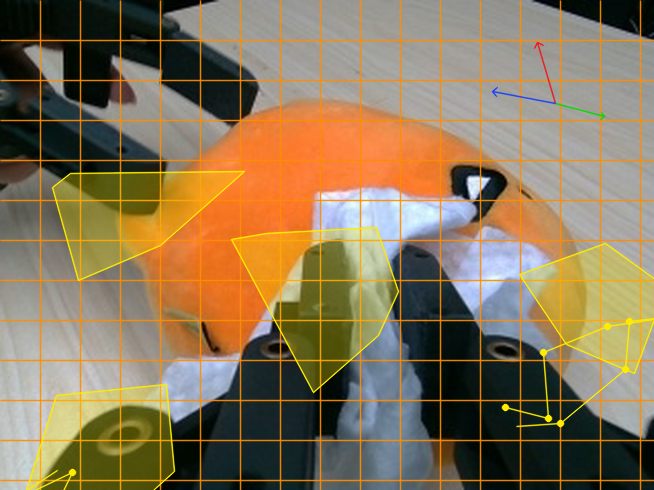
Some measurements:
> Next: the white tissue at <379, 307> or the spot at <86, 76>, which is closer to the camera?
the white tissue at <379, 307>
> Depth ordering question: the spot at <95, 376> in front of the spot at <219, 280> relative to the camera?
no
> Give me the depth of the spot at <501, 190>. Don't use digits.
five inches
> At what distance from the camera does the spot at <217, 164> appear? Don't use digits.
six inches
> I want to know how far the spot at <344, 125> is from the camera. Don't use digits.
six inches
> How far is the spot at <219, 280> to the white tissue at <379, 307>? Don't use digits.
two inches
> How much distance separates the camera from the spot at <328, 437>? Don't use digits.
three inches
